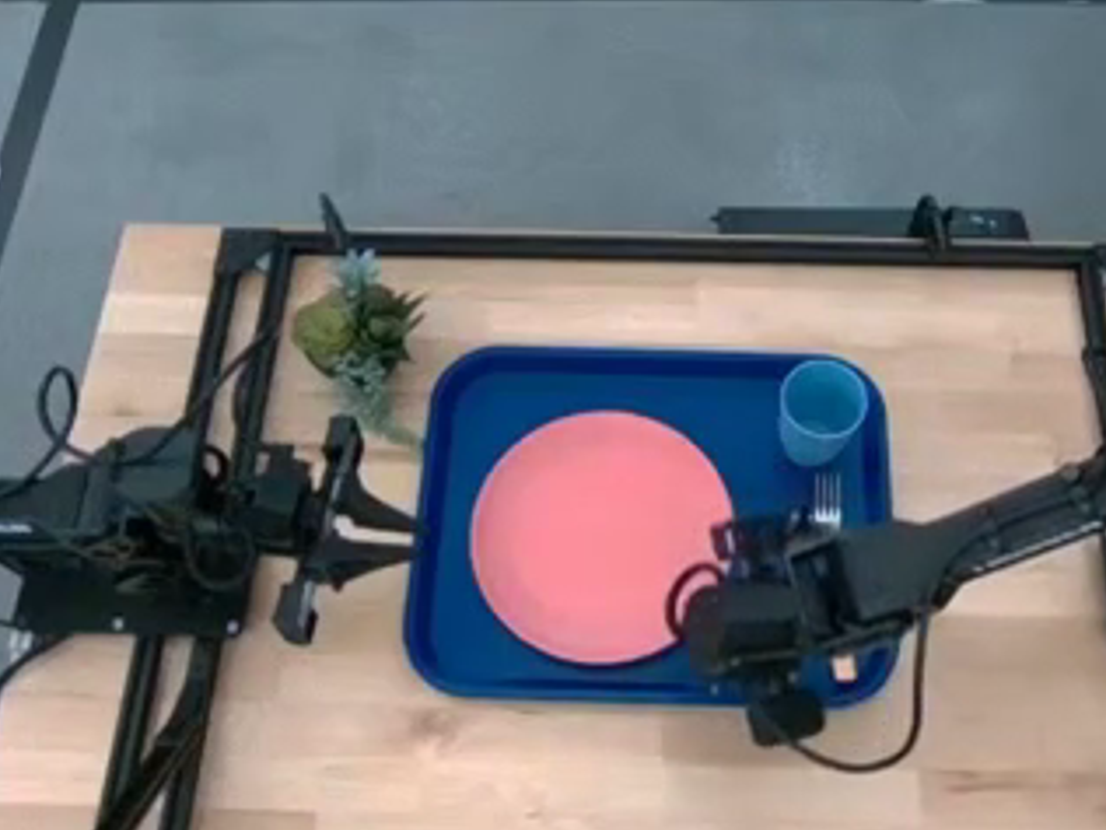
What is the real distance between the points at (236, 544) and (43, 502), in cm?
15.3
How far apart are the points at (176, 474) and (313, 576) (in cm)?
12.9
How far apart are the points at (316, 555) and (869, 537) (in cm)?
41.8
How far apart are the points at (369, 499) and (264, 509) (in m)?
0.095
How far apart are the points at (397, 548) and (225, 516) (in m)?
0.133
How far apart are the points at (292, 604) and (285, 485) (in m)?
0.089
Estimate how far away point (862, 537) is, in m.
0.761
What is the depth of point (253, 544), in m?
0.867
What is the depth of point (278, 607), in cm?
82.5
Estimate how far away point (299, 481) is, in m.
0.824
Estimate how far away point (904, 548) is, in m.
0.745
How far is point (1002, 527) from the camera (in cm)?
71.4
